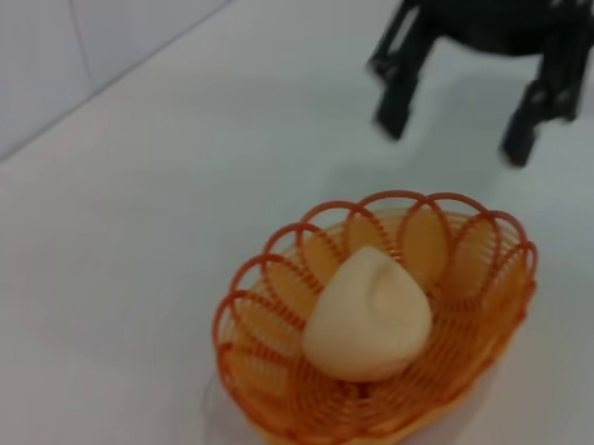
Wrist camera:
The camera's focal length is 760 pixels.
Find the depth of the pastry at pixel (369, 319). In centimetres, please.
About 32.7 centimetres.
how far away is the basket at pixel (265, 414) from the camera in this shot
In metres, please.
About 0.304 metres.
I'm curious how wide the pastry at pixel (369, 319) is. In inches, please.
About 2.3 inches.
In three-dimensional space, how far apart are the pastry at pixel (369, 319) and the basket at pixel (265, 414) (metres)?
About 0.060 metres.
